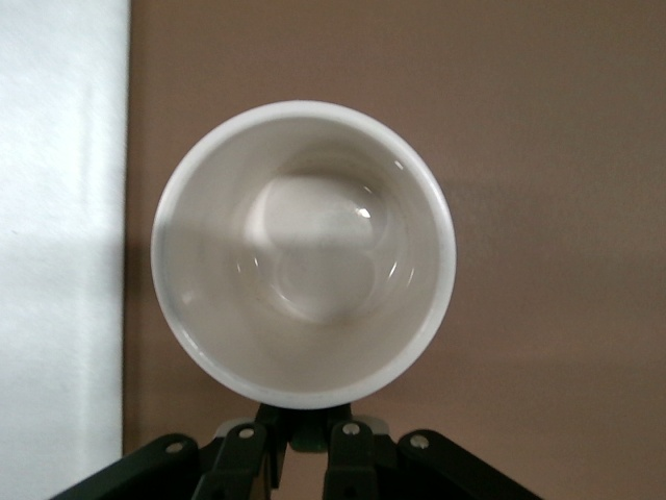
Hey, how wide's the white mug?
95 mm
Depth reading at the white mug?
194 mm
